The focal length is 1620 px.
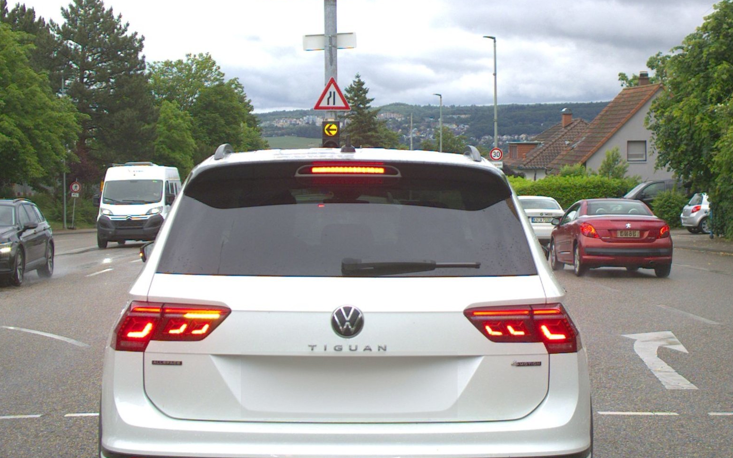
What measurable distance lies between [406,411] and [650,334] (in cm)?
1186

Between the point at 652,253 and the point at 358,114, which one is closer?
the point at 652,253

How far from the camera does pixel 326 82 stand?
35.2 m

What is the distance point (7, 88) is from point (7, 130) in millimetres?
4946

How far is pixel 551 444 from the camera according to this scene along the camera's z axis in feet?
17.7

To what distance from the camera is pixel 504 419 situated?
5.42 m

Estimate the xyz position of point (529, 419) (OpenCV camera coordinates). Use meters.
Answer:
(0.55, 0.64, 5.44)

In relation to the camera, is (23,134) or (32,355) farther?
(23,134)

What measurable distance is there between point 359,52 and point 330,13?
104 cm

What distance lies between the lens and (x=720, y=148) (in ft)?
154

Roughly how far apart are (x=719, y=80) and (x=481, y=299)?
43.5 metres

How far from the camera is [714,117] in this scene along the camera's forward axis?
154ft

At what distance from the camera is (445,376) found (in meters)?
5.44

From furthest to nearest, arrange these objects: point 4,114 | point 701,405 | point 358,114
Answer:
point 4,114
point 358,114
point 701,405

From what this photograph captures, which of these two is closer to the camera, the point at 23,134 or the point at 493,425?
the point at 493,425

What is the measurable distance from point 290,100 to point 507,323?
30172mm

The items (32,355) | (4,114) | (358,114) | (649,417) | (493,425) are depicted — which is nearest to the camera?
(493,425)

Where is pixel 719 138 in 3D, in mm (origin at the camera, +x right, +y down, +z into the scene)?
(10331, -2646, 47241)

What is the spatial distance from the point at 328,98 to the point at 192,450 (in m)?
29.9

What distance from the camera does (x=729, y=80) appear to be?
155 ft

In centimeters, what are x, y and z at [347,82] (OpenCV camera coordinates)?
(-42, -318, 3546)

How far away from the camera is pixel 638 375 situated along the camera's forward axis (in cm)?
1331

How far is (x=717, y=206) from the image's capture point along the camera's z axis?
2177 inches
